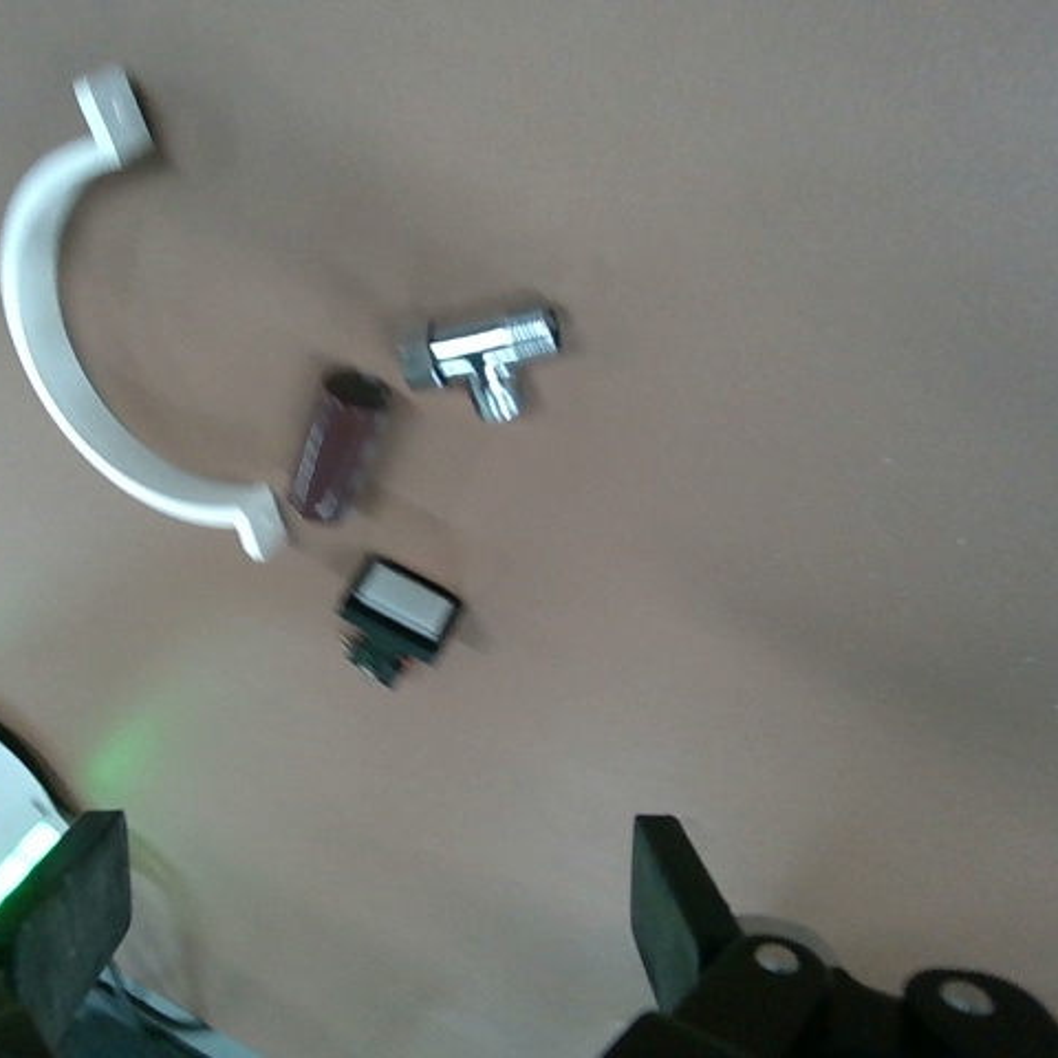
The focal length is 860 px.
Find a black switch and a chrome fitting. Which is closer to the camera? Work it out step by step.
Black switch: pixel (397, 611), depth ≈ 37.6 cm
Chrome fitting: pixel (490, 358), depth ≈ 30.8 cm
Comparison: 30.8 < 37.6
Closer to the camera: chrome fitting
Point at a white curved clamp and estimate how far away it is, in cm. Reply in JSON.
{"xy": [54, 353], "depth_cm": 38.1}
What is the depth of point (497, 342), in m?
0.304
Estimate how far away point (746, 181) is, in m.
0.268
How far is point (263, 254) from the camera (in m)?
0.334
